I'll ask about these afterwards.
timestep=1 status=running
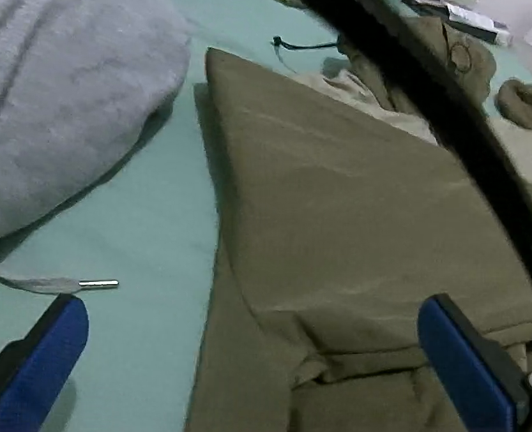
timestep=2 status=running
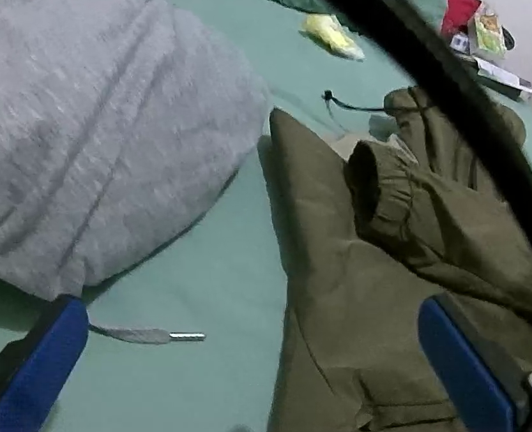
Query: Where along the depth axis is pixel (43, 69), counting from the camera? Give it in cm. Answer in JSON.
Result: {"result_cm": 15.5}
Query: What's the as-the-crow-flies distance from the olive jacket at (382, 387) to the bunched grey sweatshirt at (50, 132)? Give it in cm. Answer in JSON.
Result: {"result_cm": 21.7}
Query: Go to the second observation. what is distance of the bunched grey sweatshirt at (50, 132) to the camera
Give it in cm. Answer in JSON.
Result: {"result_cm": 14.7}
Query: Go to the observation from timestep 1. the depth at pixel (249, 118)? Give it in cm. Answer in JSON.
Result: {"result_cm": 31.2}
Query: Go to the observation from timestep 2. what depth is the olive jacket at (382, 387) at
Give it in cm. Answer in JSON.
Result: {"result_cm": 20.7}
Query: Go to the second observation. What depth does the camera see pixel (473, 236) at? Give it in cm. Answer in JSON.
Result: {"result_cm": 29.0}
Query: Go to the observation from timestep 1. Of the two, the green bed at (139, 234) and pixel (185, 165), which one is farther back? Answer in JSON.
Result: {"result": "pixel (185, 165)"}
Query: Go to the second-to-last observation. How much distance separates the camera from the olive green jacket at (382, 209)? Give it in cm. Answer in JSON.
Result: {"result_cm": 28.8}
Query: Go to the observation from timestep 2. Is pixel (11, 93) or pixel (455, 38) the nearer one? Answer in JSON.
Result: {"result": "pixel (11, 93)"}
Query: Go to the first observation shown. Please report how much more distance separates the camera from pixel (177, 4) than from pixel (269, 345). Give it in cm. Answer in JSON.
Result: {"result_cm": 33.9}
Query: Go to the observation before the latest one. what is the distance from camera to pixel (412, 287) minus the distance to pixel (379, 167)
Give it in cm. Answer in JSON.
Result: {"result_cm": -9.2}
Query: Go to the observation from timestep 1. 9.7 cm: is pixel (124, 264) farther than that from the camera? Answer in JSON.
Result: {"result": true}
